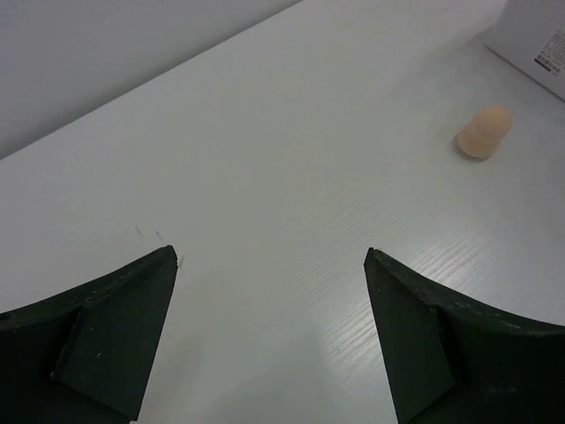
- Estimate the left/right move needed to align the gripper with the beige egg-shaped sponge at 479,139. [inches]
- 7.7 in to the right, roughly.
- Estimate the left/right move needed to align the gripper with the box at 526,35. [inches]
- 10.8 in to the right, roughly.
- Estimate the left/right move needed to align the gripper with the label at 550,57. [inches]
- 11.6 in to the right, roughly.
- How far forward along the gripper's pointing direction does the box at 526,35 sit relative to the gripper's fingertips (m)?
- Around 0.307 m to go.
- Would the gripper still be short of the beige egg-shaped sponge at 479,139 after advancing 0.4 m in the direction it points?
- No
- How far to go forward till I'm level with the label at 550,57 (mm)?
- 280 mm forward.
